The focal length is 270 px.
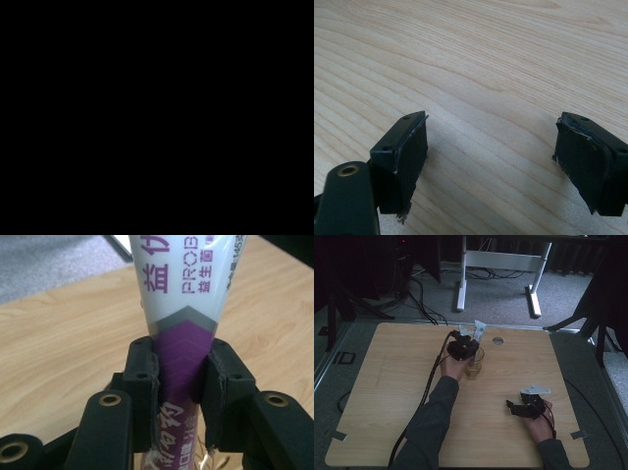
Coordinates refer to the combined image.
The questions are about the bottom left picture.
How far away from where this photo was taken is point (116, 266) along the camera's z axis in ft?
4.416

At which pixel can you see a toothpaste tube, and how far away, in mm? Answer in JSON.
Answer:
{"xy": [186, 283], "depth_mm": 76}

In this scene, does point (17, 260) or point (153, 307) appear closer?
point (153, 307)

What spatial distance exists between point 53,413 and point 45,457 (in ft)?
0.564

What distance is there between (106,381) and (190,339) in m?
0.171

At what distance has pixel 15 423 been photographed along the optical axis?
21.2cm

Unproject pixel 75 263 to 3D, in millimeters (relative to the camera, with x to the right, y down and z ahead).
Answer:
(-413, -450, 1323)

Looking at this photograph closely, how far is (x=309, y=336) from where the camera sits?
31.1cm

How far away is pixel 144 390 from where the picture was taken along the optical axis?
0.256 feet

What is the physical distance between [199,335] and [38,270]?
4.483 ft

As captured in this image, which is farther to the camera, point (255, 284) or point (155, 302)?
point (255, 284)

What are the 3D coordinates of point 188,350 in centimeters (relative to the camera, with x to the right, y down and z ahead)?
(1.0, -0.1, 8.8)

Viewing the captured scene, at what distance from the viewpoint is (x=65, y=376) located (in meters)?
0.244

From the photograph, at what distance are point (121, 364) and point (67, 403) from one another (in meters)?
0.062

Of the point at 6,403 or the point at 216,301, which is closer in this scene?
the point at 216,301

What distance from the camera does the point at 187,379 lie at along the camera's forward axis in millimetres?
92

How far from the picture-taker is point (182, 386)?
93 mm

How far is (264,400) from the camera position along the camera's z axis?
0.074 metres
